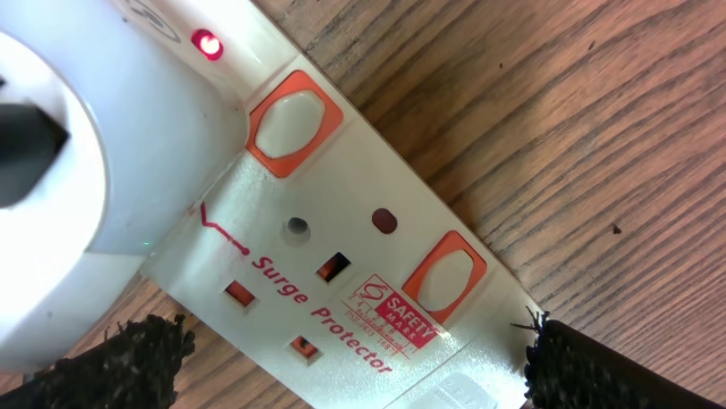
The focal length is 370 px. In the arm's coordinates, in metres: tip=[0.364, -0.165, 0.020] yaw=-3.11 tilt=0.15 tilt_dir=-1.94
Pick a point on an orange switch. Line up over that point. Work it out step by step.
Orange switch: pixel (445, 278)
Going straight down, the gripper lands at: (359, 337)
Gap right in the picture ≈ 0.022 m
Gap up in the picture ≈ 0.015 m
Picture right, in the arm's axes = (cos(yaw), sin(yaw)) = (cos(-3.11), sin(-3.11)) = (-1.000, -0.032)
Picture up, in the arm's axes = (-sin(yaw), cos(yaw)) = (0.032, -1.000)
Move = gap right × picture right + gap up × picture up = 0.022 × (-1.000, -0.032) + 0.015 × (0.032, -1.000) = (-0.022, -0.016) m
Target = tip + move = (0.364, -0.165) + (-0.022, -0.016) = (0.342, -0.181) m
Length of the move = √((-0.022)² + (-0.016)²) = 0.027 m
Already lined up (within 0.02 m)? 0.027 ≥ 0.02, so no
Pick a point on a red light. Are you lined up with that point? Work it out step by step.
Red light: pixel (205, 41)
Going straight down, the gripper lands at: (359, 337)
Gap right in the picture ≈ -0.031 m
Gap up in the picture ≈ 0.071 m
Picture right, in the arm's axes = (cos(yaw), sin(yaw)) = (cos(-3.11), sin(-3.11)) = (-1.000, -0.032)
Picture up, in the arm's axes = (-sin(yaw), cos(yaw)) = (0.032, -1.000)
Move = gap right × picture right + gap up × picture up = -0.031 × (-1.000, -0.032) + 0.071 × (0.032, -1.000) = (0.033, -0.070) m
Target = tip + move = (0.364, -0.165) + (0.033, -0.070) = (0.397, -0.235) m
Length of the move = √(0.033² + (-0.070)²) = 0.077 m
Lined up (within 0.02 m)? 0.077 ≥ 0.02, so no
